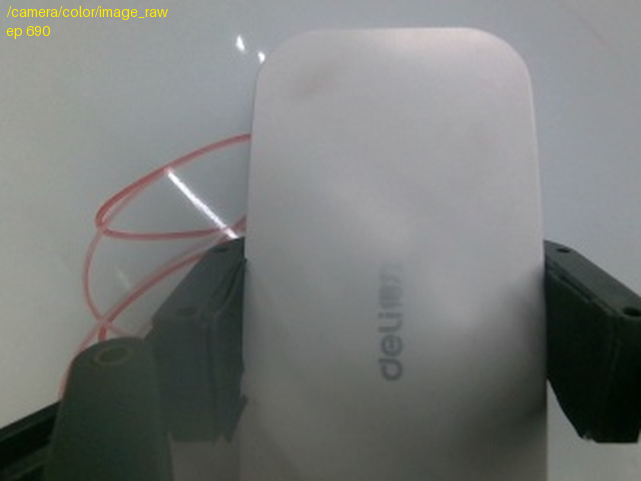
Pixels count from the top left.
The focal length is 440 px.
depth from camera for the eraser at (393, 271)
around 8.4 cm
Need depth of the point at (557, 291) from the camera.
around 7.8 cm
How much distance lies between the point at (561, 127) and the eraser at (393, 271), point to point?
around 7.6 cm
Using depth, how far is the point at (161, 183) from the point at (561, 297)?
around 10.3 cm
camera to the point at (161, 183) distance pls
around 12.4 cm
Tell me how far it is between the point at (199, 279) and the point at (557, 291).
around 6.6 cm
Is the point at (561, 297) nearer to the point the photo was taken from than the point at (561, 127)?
yes
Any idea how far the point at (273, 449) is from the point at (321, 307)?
around 2.9 cm
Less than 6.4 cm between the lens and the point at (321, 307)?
no
